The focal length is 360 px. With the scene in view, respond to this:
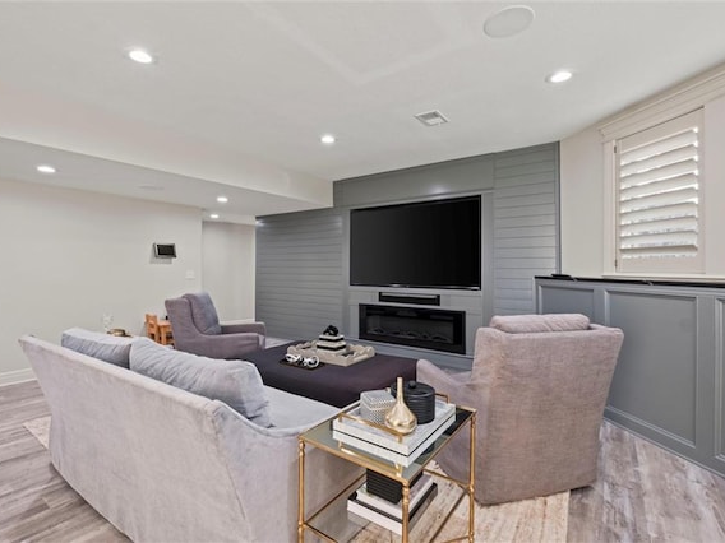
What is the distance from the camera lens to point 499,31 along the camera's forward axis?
2.03 meters

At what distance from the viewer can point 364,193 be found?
209 inches

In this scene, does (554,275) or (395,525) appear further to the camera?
(554,275)

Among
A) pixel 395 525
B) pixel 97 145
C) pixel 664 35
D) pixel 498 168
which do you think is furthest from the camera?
pixel 498 168

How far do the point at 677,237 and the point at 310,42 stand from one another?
2.90 metres

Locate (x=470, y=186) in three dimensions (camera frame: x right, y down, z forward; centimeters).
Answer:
(130, -103, 441)

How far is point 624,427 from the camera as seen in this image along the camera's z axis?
2886 mm

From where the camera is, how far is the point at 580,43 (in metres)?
2.19

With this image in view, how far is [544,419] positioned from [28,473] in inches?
117

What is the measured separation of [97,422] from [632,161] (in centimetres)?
409

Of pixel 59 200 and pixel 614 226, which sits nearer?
pixel 614 226

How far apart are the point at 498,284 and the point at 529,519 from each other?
275 cm

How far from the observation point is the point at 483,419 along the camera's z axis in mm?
1831

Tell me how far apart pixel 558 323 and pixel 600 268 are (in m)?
1.93

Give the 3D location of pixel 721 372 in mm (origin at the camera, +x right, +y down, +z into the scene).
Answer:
(2187, 619, 2286)

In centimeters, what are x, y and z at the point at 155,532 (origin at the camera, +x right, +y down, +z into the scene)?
(-86, 108, 145)

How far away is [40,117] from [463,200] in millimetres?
4181

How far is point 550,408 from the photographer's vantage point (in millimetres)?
1854

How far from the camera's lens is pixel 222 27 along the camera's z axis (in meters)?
1.95

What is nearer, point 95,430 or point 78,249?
point 95,430

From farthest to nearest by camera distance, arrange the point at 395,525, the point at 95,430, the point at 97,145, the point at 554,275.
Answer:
the point at 554,275 > the point at 97,145 > the point at 95,430 > the point at 395,525

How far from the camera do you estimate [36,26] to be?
189cm

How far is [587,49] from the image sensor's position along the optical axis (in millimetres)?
2242
